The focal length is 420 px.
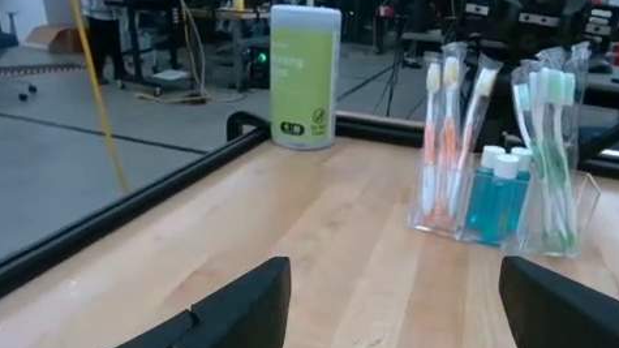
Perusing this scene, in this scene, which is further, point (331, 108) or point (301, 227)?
point (331, 108)

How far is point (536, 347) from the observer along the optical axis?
8.2cm

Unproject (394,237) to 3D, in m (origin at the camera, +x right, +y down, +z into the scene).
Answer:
(0.091, 0.069, 0.443)

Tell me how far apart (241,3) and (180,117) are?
1.42 m

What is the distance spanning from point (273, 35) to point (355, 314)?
460mm

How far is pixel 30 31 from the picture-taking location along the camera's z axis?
215.59 inches

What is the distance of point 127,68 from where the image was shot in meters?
4.83

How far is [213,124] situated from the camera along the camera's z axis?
3.69m

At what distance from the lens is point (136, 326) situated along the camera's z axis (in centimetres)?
31.9

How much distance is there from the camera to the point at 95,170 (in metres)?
2.73

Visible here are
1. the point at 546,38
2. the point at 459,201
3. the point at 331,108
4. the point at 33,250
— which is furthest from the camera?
the point at 331,108

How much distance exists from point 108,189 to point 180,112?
165.5cm

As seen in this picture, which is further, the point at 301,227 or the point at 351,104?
the point at 351,104

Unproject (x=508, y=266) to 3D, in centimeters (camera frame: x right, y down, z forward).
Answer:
(4.9, 2.3, 9.7)

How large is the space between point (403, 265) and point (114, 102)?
4380 mm

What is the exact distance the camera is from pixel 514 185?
40.2 cm

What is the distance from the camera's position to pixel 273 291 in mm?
89

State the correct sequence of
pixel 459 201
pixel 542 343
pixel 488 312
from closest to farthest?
pixel 542 343, pixel 488 312, pixel 459 201

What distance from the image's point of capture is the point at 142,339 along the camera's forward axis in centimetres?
6.7

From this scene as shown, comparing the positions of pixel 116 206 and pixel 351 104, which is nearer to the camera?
pixel 116 206

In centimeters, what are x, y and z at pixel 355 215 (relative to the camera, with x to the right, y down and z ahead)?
(5.4, 4.9, 48.6)

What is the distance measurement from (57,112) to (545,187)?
4243 mm

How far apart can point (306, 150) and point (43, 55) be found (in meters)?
5.94
